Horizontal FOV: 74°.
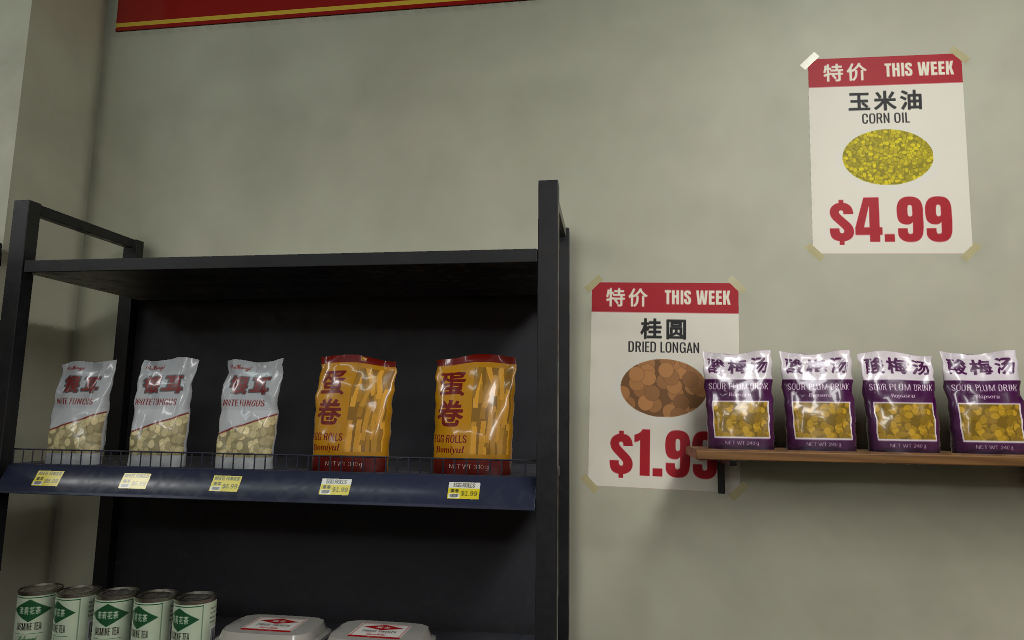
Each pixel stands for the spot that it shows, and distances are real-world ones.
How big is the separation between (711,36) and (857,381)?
953mm

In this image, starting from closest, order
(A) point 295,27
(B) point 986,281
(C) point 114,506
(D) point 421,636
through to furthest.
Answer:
(D) point 421,636 < (B) point 986,281 < (C) point 114,506 < (A) point 295,27

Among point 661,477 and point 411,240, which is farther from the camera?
point 411,240

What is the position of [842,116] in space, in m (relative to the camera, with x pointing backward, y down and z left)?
(-1.694, -0.510, -0.828)

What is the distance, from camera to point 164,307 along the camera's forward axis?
6.145ft

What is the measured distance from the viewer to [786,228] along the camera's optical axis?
1677 millimetres

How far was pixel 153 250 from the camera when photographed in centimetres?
192.5

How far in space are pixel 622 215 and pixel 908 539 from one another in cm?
100.8

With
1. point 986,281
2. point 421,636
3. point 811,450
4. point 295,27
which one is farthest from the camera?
point 295,27

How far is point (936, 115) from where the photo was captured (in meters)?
1.661

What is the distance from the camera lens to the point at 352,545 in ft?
5.595

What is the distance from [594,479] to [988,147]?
4.091ft

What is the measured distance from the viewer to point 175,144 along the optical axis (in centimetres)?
196.2

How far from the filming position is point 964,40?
1677 millimetres

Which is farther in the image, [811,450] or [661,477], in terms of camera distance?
[661,477]

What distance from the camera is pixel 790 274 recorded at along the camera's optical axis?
5.448 ft

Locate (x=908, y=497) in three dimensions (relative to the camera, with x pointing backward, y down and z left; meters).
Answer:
(-1.554, 0.408, -0.911)

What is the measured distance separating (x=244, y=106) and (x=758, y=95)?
1.419 m

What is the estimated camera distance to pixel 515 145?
1.810 m

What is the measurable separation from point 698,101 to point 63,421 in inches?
66.85

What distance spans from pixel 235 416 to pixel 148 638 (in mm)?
482

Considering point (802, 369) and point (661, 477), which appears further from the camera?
point (661, 477)

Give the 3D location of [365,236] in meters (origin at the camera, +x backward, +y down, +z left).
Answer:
(-1.837, -0.227, 0.398)
